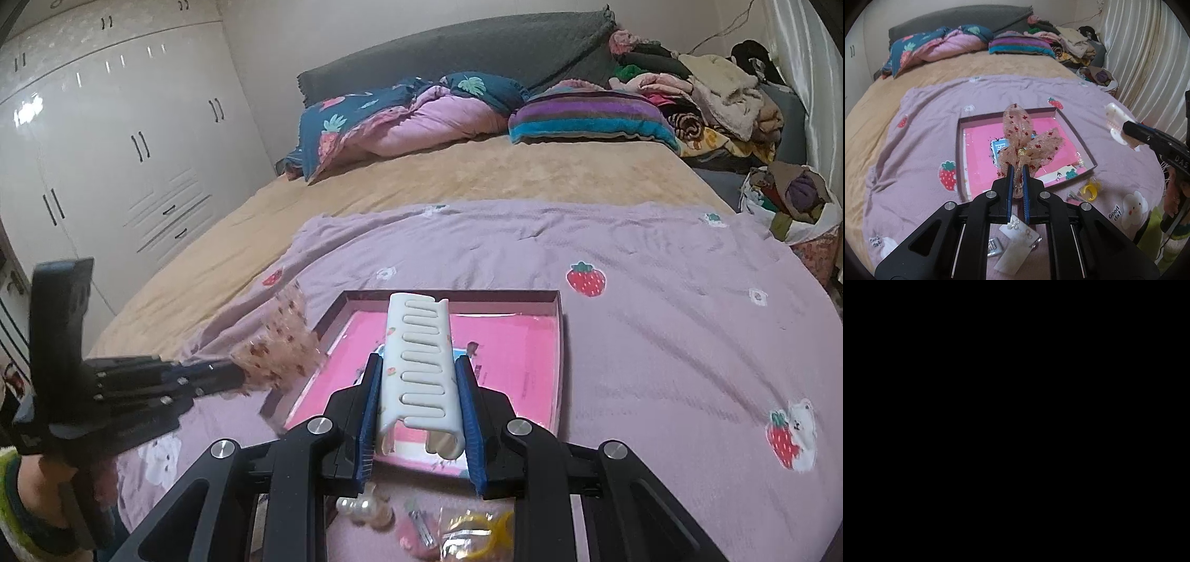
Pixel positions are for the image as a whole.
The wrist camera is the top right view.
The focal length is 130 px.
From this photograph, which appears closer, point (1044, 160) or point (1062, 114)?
point (1044, 160)

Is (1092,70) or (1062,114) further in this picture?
(1092,70)

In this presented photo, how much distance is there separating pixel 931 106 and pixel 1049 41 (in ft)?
4.945

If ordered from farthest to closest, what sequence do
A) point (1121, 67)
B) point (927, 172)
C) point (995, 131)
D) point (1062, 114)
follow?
point (1121, 67) → point (1062, 114) → point (995, 131) → point (927, 172)

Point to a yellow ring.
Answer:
(1089, 191)

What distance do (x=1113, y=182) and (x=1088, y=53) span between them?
5.884 feet

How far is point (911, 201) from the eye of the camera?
195 mm

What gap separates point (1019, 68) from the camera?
0.730 meters

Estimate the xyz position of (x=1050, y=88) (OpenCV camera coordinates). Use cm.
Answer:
(14.8, -21.6, 55.4)

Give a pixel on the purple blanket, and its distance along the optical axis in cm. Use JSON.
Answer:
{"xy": [920, 151], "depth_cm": 27.7}

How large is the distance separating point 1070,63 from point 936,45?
154.0 cm

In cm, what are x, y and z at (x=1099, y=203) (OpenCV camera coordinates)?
(19.2, 15.3, 23.7)

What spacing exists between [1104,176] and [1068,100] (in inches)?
13.15

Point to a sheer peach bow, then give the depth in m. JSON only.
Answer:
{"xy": [1028, 144], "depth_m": 0.135}

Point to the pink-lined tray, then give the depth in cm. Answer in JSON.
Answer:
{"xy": [972, 151], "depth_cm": 30.9}

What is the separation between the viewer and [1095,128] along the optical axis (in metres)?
0.405

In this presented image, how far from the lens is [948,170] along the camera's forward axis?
264mm

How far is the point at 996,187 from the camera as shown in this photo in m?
0.089

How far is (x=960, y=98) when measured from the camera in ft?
1.434

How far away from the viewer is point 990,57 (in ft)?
2.817

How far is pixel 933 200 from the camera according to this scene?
0.211m
